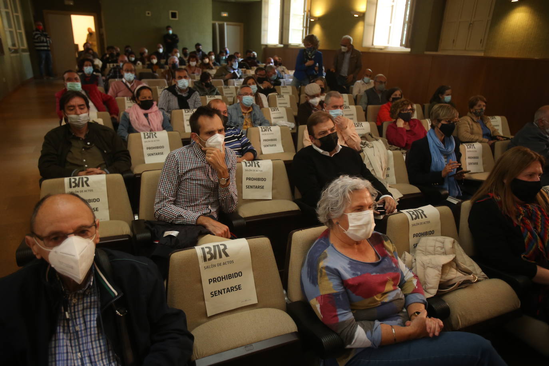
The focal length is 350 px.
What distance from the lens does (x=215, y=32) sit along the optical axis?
1819 cm

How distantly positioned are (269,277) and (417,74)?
8.17 meters

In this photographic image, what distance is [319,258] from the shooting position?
1517 mm

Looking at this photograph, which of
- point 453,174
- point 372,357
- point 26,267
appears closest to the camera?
point 26,267

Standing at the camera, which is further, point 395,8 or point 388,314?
point 395,8

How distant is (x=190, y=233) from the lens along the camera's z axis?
193 centimetres

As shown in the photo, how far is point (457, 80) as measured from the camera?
734 cm

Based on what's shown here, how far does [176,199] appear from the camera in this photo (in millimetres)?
2148

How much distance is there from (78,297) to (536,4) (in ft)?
28.2

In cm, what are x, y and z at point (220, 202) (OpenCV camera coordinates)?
(-35, 13, 226)

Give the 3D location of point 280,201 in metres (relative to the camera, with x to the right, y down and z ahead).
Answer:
(0.05, 0.14, 2.60)

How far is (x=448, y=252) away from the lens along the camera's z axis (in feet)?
6.09

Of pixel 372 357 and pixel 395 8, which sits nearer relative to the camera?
pixel 372 357

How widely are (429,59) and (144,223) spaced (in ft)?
26.1

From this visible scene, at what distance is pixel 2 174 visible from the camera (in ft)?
14.1

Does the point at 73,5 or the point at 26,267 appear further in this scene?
the point at 73,5

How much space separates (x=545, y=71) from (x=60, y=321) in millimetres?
7304

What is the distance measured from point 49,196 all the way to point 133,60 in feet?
37.5

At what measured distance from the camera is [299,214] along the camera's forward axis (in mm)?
2451

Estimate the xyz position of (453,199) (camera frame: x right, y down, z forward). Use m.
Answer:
(1.44, 0.13, 2.78)

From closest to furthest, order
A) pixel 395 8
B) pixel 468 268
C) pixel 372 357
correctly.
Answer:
1. pixel 372 357
2. pixel 468 268
3. pixel 395 8

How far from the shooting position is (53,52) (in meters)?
15.4

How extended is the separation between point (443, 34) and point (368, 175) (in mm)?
7545
